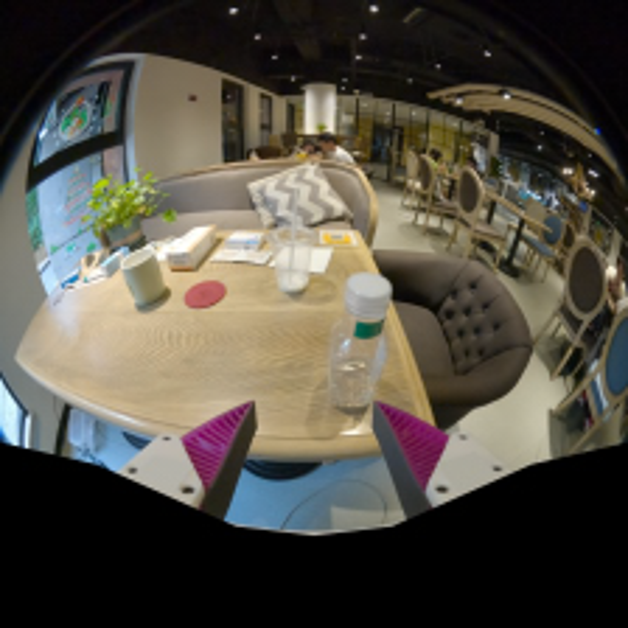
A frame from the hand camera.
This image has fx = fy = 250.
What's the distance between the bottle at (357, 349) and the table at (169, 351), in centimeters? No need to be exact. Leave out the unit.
30

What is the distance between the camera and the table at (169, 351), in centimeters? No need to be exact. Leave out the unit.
34

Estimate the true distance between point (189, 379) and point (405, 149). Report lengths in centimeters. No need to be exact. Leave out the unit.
661

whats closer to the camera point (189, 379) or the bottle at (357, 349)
bottle at (357, 349)

